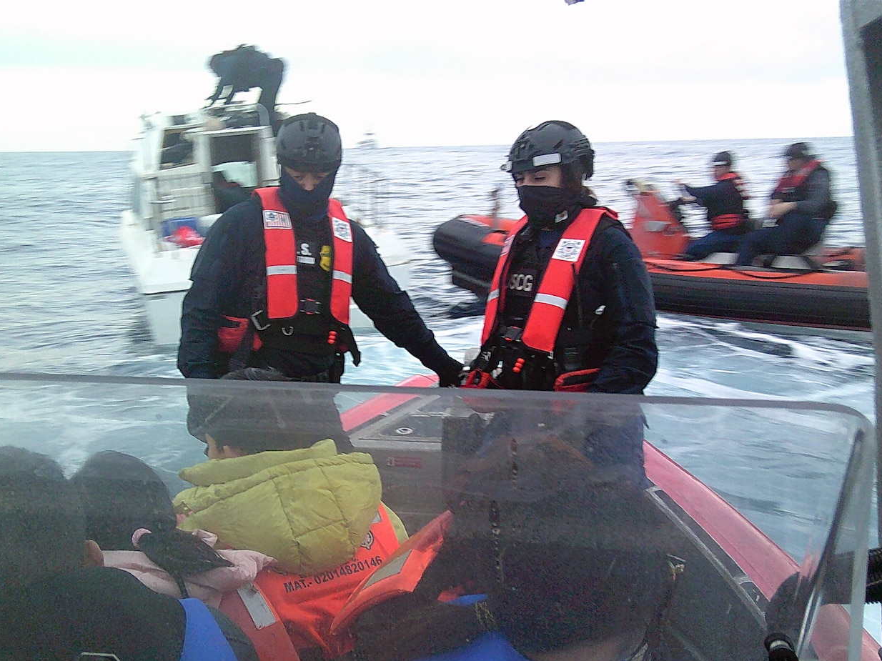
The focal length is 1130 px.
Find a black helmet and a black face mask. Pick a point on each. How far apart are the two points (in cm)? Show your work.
Black helmet: at (549, 148), depth ≈ 349.5 cm
Black face mask: at (544, 203), depth ≈ 354.8 cm
Offset in the image plane ≈ 16.1 cm
Depth offset = 354.8 − 349.5 = 5.3 cm
Distance = √(offset in the image plane² + depth offset²) = √(16.1² + 5.3²) = 16.9 cm
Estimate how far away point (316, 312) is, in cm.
383.3
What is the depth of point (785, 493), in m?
2.019
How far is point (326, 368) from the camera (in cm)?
395.5
